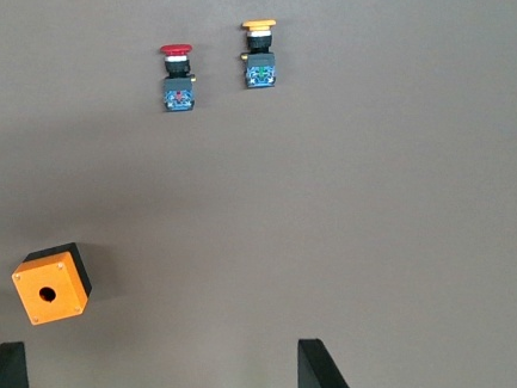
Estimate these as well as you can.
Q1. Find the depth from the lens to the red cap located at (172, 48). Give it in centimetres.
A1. Approx. 54.0 cm.

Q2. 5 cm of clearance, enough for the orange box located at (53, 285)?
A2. No.

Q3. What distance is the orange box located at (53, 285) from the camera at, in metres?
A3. Approx. 0.588 m.

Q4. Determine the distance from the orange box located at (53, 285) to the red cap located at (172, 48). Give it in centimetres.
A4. Approx. 33.1 cm.

